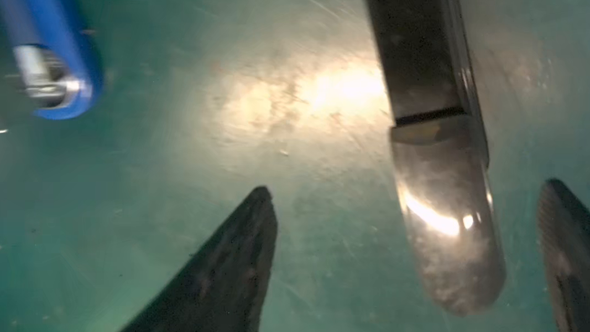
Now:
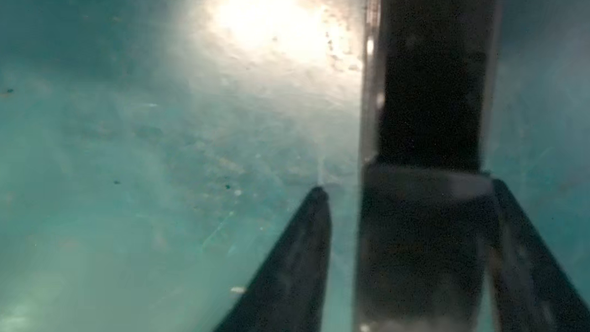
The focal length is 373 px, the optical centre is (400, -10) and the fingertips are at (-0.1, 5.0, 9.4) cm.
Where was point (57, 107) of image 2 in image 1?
[65, 232]
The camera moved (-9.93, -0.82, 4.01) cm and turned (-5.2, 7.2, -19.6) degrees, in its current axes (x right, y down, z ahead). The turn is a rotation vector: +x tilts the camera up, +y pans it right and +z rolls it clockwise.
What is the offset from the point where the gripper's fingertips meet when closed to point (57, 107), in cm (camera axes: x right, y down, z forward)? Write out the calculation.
In image 1: (65, 232)
Lens distortion: small
Corrected for the turn = (65, 232) rotated by (5.2, -7.2, 19.6) degrees = (-79, 74)
Disparity in x = -79 - 57 = -136 px
Pixels from centre = -79 - 400 = -479 px
Depth = (focal length · move right - pixels from centre · move ahead) / disparity = (373 · (-9.93) - (-479) · 4.01) / (-136) = (-3703.89 - (-1920.79)) / (-136) = -1783.1 / (-136) = 13.1 cm
Right of the camera ≈ -12.1 cm
Down from the camera ≈ 3.9 cm
From the fingertips = (right, down, depth) - fingertips = (-12.1, 3.9, 13.1) - (-0.1, 5.0, 9.4) = (-12.0, -1.1, 3.7) cm
Is that point where the fingertips would close? no
